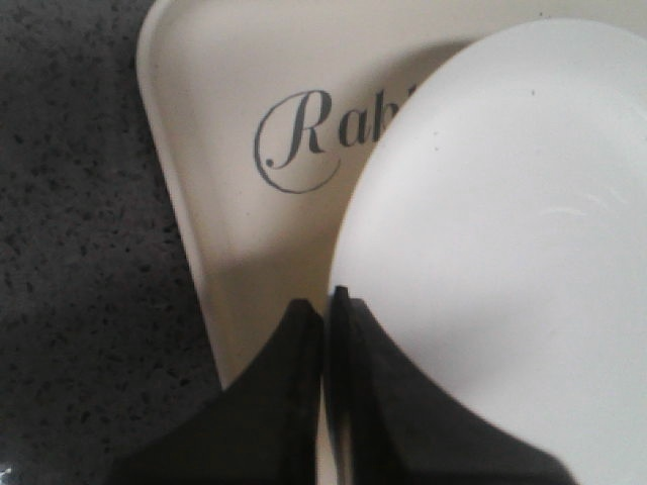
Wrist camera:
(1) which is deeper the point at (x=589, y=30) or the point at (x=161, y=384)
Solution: the point at (x=589, y=30)
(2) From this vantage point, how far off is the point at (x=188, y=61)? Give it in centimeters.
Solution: 15.0 cm
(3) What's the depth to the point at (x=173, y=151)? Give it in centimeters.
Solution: 13.9 cm
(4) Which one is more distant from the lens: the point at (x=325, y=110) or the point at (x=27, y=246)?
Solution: the point at (x=325, y=110)
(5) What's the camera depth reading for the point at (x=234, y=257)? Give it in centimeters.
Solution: 14.8 cm
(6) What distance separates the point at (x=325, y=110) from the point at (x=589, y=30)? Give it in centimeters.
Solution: 9.2 cm
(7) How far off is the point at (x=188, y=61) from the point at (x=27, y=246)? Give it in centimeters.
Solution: 6.9 cm
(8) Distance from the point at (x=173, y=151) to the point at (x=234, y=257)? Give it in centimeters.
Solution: 3.5 cm
